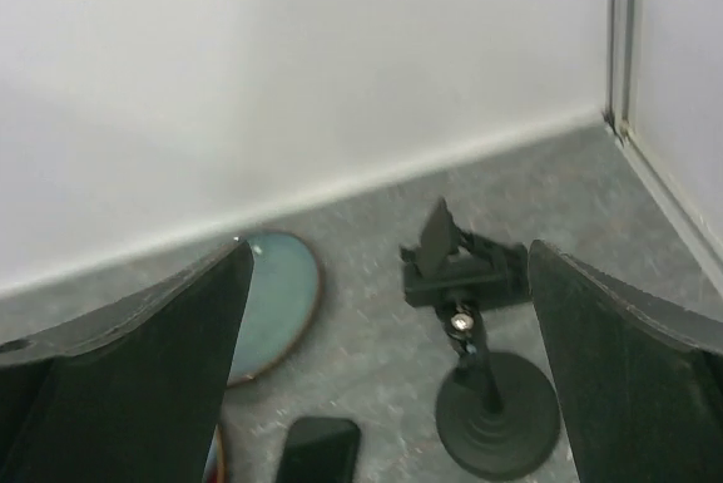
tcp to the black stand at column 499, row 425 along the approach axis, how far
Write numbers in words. four centimetres
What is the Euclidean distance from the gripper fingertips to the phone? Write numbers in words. forty centimetres
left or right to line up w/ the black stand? right
